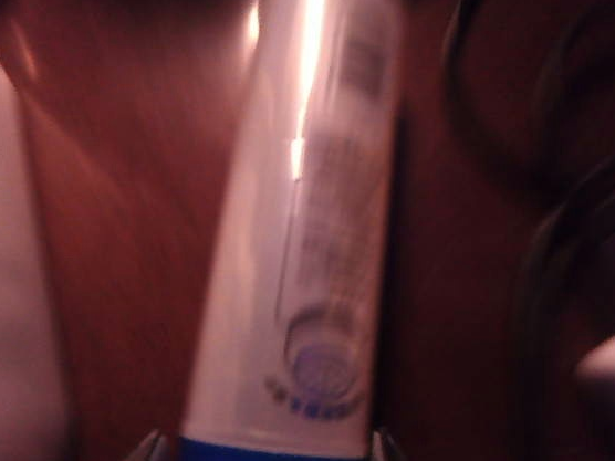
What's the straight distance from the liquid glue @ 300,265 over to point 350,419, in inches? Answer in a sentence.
In the real scene, the liquid glue @ 300,265 and point 350,419 are separated by 1.2 inches, point to point.
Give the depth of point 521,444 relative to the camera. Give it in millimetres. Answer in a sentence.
Looking through the camera, point 521,444 is about 122 millimetres away.
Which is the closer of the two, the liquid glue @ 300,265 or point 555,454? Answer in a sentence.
In the depth comparison of the liquid glue @ 300,265 and point 555,454, the closer one is the liquid glue @ 300,265.
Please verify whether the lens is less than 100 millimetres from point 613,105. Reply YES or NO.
NO.
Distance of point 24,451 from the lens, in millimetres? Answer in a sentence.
Along the camera's viewing axis, point 24,451 is 112 millimetres out.
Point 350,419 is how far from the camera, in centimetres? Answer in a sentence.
Measured from the camera, point 350,419 is 9.6 centimetres away.
